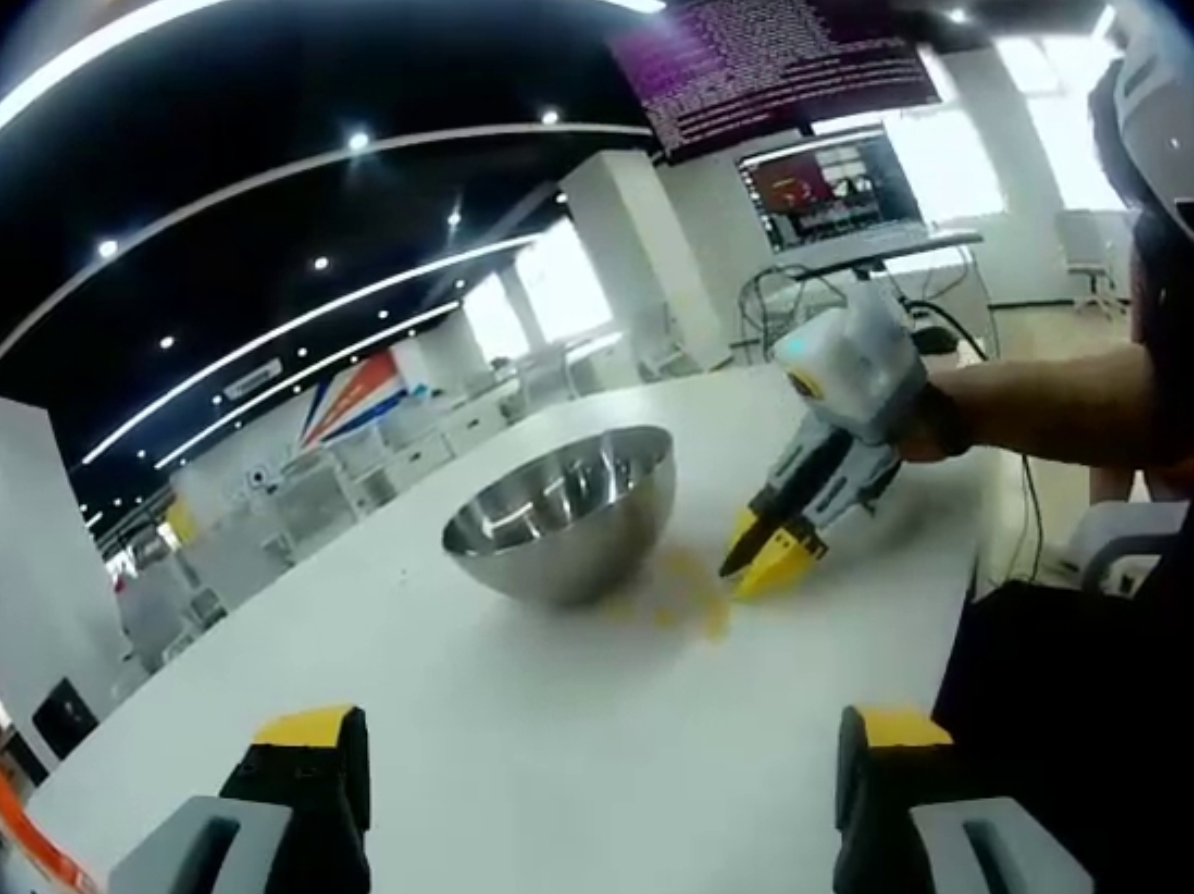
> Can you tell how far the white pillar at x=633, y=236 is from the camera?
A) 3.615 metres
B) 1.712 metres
A)
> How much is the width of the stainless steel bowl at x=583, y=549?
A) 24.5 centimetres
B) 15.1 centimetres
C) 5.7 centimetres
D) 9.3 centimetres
B)
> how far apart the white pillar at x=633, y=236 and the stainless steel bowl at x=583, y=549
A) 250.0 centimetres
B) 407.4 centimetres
B)
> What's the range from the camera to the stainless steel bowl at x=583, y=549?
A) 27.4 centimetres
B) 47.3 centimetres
A)
